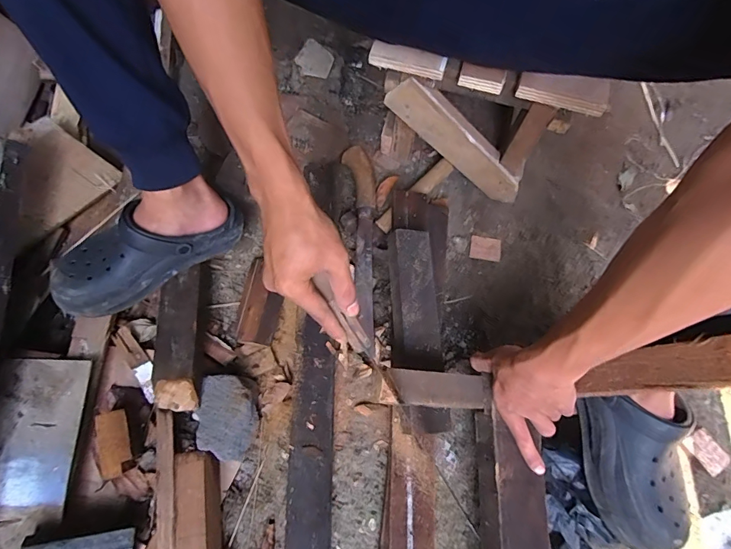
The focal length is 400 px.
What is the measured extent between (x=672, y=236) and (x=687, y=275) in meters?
0.024

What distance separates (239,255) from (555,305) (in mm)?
562

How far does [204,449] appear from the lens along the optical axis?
53.5 centimetres

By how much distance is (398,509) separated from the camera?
20.02 inches

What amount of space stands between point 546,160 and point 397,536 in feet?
2.320

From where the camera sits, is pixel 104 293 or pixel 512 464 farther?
pixel 104 293

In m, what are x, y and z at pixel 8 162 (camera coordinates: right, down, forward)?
(-0.515, -0.162, 0.576)

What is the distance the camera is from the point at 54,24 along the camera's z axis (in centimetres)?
39.1

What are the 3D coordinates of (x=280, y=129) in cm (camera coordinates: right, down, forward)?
(-7.1, -12.1, 33.3)

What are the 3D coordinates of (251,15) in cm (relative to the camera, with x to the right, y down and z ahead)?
(-8.7, -19.7, 30.3)

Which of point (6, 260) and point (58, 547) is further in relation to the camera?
point (6, 260)

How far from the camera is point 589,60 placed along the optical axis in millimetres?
377

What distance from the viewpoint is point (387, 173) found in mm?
758

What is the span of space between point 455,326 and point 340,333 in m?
0.356

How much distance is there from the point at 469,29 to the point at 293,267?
31.1cm

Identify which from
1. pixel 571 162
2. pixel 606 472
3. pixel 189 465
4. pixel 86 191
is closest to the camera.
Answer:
pixel 606 472

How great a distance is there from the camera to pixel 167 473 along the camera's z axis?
54.6 centimetres

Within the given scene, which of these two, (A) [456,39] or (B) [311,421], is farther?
(B) [311,421]

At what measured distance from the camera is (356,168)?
27.39 inches

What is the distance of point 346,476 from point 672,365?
43.9 centimetres

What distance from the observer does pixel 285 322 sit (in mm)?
658

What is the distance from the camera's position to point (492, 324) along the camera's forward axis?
69.4cm

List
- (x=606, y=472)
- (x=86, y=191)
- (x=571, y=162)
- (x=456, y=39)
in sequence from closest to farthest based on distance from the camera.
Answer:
(x=456, y=39)
(x=606, y=472)
(x=86, y=191)
(x=571, y=162)
